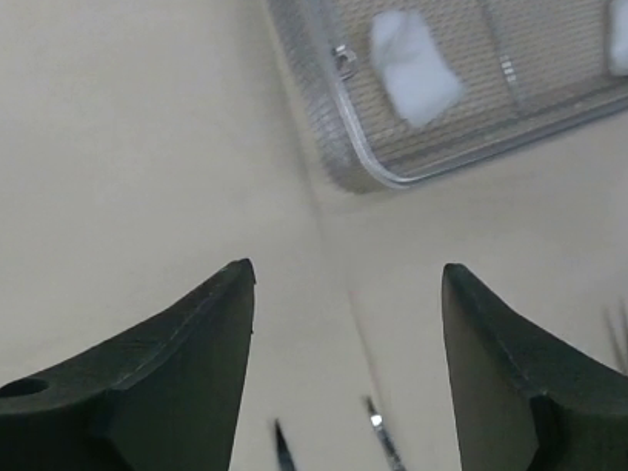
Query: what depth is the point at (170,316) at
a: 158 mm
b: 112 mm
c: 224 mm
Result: b
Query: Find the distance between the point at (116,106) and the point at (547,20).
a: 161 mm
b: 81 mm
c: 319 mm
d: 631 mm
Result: c
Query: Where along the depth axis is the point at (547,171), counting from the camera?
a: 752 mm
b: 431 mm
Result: b
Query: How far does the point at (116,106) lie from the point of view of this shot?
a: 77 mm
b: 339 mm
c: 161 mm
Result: b
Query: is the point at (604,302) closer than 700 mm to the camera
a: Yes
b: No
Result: a
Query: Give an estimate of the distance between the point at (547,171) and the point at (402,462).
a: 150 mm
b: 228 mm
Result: b
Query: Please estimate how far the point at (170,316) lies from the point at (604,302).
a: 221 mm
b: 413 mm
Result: b
